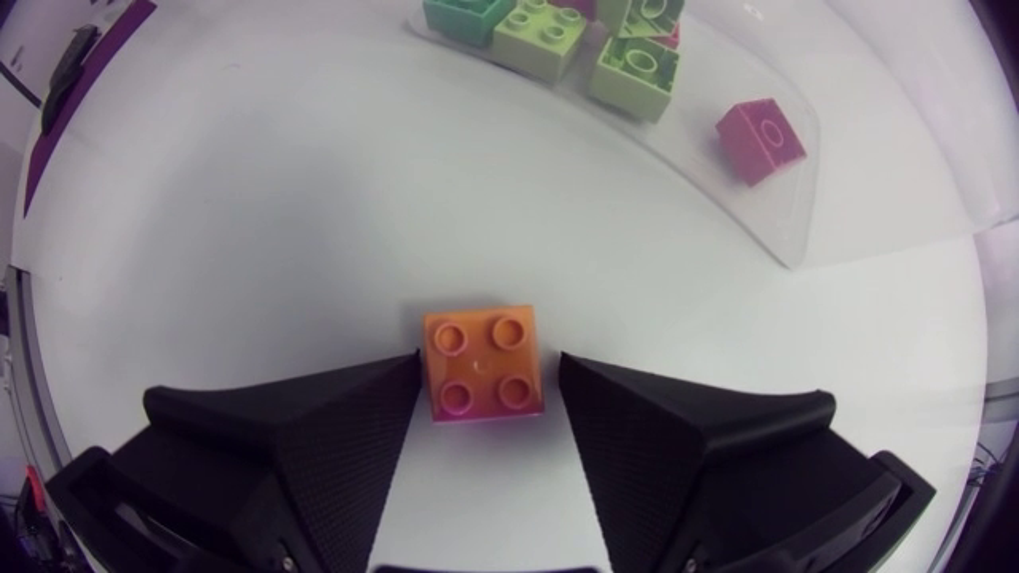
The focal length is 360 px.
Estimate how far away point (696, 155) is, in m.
0.137
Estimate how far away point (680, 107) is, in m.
0.143
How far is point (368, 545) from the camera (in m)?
0.074
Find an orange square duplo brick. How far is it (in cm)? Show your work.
Pixel: (483, 366)
Endpoints: (423, 369), (539, 358)
Size in pixels = sqrt((539 - 423)**2 + (369 - 358)**2) = 117 px
True size ~ 3.2 cm
Depth = focal length * true size / size in pixels = 360 * 3.2 / 117 = 9.8 cm
